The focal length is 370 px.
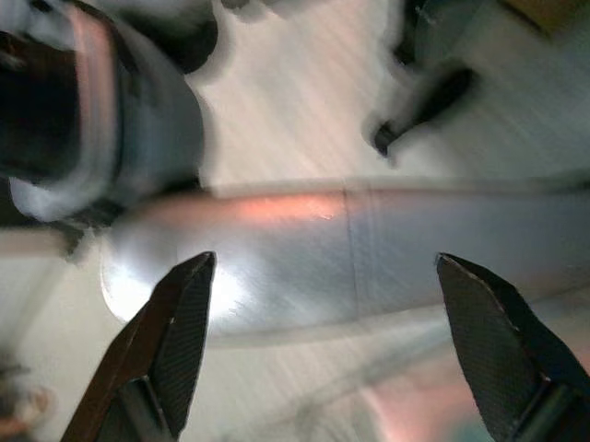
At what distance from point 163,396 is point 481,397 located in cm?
7.2

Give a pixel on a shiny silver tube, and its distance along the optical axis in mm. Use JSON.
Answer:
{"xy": [369, 249], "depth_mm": 172}

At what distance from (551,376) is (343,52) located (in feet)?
2.334

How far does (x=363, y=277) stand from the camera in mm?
172

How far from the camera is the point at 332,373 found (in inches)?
26.34

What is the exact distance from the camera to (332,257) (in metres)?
0.173

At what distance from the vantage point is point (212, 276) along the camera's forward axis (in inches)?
4.64

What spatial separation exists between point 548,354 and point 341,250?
0.106 meters

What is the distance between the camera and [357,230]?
17.3 cm

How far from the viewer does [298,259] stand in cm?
17.4

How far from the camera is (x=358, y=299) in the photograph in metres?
0.174

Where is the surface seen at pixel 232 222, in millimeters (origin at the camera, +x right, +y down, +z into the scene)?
(-30, 3, 179)

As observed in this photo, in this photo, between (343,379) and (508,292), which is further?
(343,379)

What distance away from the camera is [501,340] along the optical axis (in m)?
0.079

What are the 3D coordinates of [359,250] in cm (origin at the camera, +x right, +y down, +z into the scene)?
(2.9, 1.6, 17.2)

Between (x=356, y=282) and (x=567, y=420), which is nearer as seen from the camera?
(x=567, y=420)

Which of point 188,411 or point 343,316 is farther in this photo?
point 343,316

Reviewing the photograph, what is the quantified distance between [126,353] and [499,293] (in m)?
0.080
